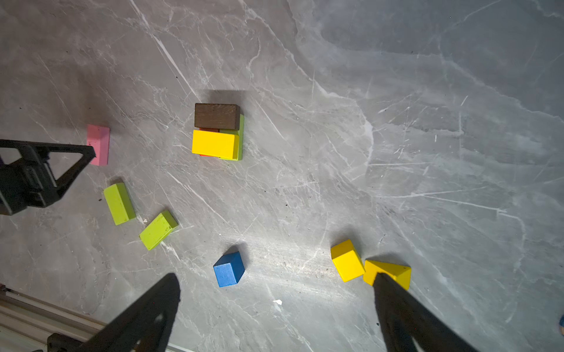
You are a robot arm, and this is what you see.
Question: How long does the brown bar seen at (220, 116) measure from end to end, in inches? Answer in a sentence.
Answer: Measured along its longest side, the brown bar seen at (220, 116) is about 2.5 inches.

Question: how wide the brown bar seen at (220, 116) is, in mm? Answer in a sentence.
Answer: Side to side, the width of the brown bar seen at (220, 116) is about 30 millimeters.

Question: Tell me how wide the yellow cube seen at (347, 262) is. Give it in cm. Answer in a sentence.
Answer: The breadth of the yellow cube seen at (347, 262) is about 3.0 centimeters.

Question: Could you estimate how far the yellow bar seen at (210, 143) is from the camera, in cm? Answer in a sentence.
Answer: The yellow bar seen at (210, 143) is at a depth of 26.3 centimeters.

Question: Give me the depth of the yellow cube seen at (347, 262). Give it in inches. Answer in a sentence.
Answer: In camera coordinates, the yellow cube seen at (347, 262) has a depth of 9.4 inches.

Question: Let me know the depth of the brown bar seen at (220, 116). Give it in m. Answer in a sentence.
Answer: Relative to the camera, the brown bar seen at (220, 116) sits at a depth of 0.257 meters.

